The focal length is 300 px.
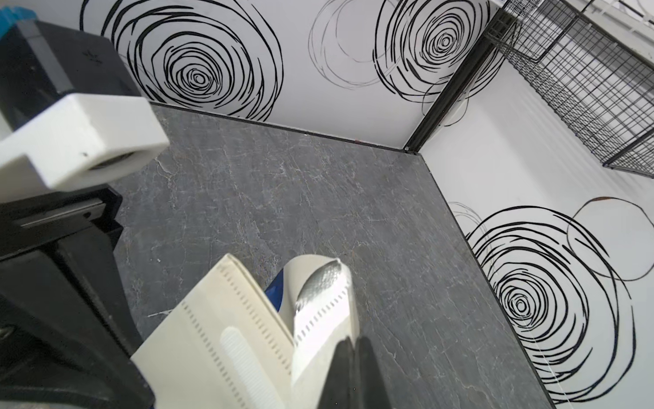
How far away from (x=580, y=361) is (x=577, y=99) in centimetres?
40.1

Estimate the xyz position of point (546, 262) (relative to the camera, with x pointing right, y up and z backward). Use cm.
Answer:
(40.0, -9.7, -51.4)

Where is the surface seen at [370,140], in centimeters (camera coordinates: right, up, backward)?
(11.7, 15.8, -76.7)

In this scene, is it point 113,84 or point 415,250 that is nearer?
point 113,84

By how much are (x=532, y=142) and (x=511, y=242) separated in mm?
189

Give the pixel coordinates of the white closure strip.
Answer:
(323, 301)

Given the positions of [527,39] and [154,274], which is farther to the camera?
[527,39]

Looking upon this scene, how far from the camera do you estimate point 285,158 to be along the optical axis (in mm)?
554

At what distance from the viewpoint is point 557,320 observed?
0.496 m

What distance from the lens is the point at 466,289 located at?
1.761 ft

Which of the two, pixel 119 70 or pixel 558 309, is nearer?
pixel 119 70

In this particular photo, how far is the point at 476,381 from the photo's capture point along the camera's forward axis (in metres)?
0.438

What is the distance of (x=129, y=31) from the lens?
1.598 ft

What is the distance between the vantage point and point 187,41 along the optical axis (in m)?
0.513

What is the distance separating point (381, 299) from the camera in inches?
18.00

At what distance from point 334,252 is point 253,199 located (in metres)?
0.147

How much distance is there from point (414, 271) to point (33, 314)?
0.473m

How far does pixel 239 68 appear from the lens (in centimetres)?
56.3
